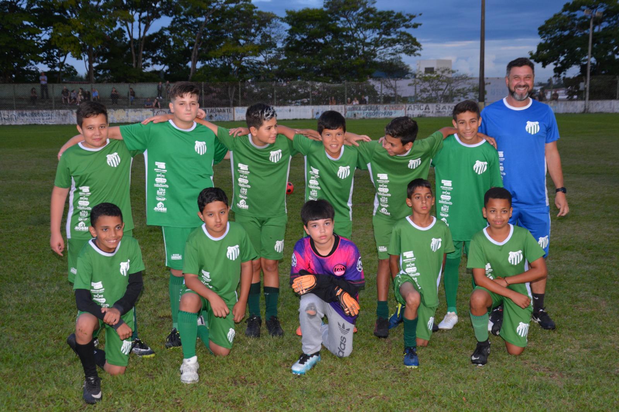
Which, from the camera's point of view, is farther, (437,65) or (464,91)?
(437,65)

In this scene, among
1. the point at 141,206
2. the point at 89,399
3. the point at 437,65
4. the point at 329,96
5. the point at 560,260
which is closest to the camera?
the point at 89,399

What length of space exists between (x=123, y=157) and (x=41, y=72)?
4238 cm

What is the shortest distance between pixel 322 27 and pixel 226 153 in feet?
151

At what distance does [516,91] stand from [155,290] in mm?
3987

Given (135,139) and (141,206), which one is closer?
(135,139)

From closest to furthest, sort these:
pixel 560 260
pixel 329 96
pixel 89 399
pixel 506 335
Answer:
pixel 89 399 → pixel 506 335 → pixel 560 260 → pixel 329 96

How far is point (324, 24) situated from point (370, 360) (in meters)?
47.5

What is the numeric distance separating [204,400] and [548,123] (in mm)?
3705

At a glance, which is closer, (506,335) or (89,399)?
(89,399)

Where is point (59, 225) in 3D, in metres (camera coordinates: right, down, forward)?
(-1.96, 0.16, 4.23)

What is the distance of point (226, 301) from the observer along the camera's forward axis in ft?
13.8

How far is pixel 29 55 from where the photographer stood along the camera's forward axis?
3847cm

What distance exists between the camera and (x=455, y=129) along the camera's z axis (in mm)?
4848

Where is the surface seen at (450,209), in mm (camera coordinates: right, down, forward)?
(1262, 29, 4812)

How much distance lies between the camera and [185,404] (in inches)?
135

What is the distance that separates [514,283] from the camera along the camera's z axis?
4176 mm

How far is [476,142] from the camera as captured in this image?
4680 mm

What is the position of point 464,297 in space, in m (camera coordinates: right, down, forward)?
(1.56, 0.92, 5.42)

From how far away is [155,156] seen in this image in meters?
4.55

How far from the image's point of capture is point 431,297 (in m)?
4.27

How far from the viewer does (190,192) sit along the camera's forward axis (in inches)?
179

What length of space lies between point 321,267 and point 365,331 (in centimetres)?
88
